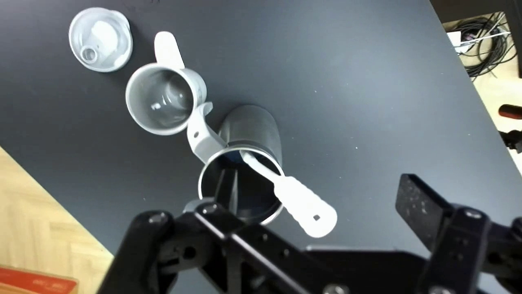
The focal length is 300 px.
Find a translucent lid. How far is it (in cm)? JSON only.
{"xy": [100, 38], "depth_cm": 44.5}
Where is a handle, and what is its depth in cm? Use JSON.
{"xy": [167, 53], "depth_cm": 36.9}
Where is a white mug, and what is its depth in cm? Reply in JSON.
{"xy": [165, 91], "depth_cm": 46.8}
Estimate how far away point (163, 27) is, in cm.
45.5
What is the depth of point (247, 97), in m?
0.487
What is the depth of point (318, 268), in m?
0.076
